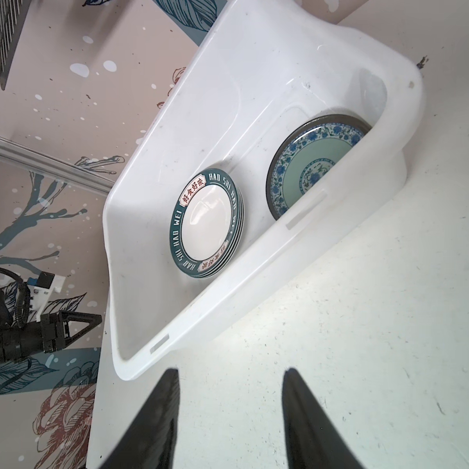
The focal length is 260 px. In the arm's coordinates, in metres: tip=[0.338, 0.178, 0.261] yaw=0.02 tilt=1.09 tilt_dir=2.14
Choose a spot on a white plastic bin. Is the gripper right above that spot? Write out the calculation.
White plastic bin: at (279, 69)
Going straight down, the gripper lands at: (405, 356)
Offset right in the image ≈ -0.072 m
Offset up in the image ≈ 0.383 m
Image right, in the arm's axes = (cos(yaw), sin(yaw)) = (cos(0.02), sin(0.02)) = (1.000, 0.020)
Image up, in the arm's axes = (-sin(yaw), cos(yaw)) = (-0.020, 1.000)
Move = offset right · image right + offset up · image up = -0.072 · (1.000, 0.020) + 0.383 · (-0.020, 1.000) = (-0.080, 0.382) m
Target = tip + move = (0.338, 0.178) + (-0.080, 0.382) = (0.258, 0.560) m
Distance to move = √((-0.080)² + 0.382²) = 0.390 m
Lined up (within 0.02 m)? 0.390 ≥ 0.02, so no
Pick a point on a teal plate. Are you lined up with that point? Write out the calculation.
Teal plate: at (318, 144)
Going straight down, the gripper lands at: (405, 356)
Offset right in the image ≈ -0.041 m
Offset up in the image ≈ 0.247 m
Image right, in the arm's axes = (cos(yaw), sin(yaw)) = (cos(0.02), sin(0.02)) = (1.000, 0.020)
Image up, in the arm's axes = (-sin(yaw), cos(yaw)) = (-0.020, 1.000)
Move = offset right · image right + offset up · image up = -0.041 · (1.000, 0.020) + 0.247 · (-0.020, 1.000) = (-0.046, 0.246) m
Target = tip + move = (0.338, 0.178) + (-0.046, 0.246) = (0.292, 0.424) m
Distance to move = √((-0.046)² + 0.246²) = 0.250 m
Lined up (within 0.02 m)? 0.250 ≥ 0.02, so no
